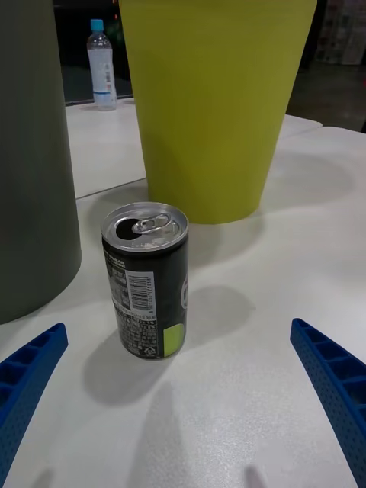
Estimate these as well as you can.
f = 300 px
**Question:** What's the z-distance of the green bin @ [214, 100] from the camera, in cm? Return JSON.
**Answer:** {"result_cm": 27.7}

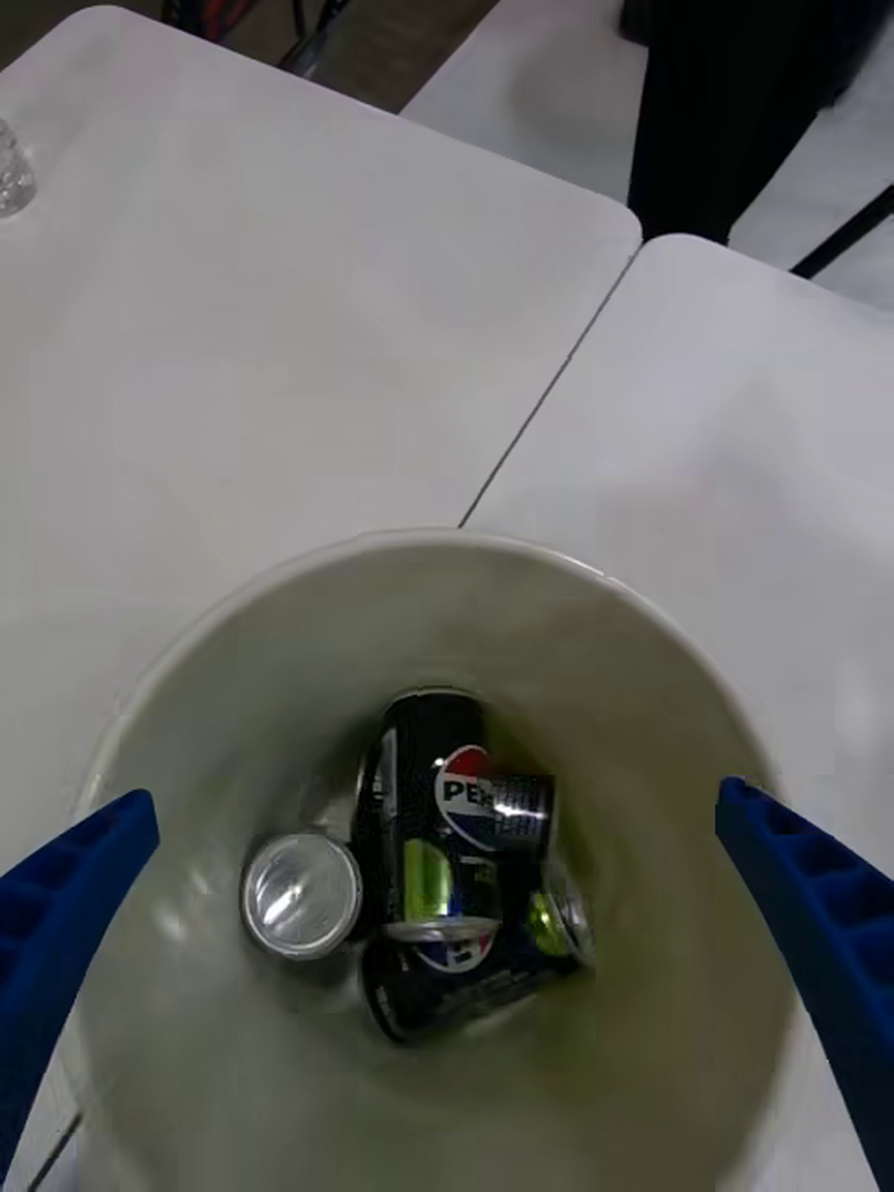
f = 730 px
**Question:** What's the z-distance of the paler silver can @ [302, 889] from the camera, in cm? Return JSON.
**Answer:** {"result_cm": 29.8}

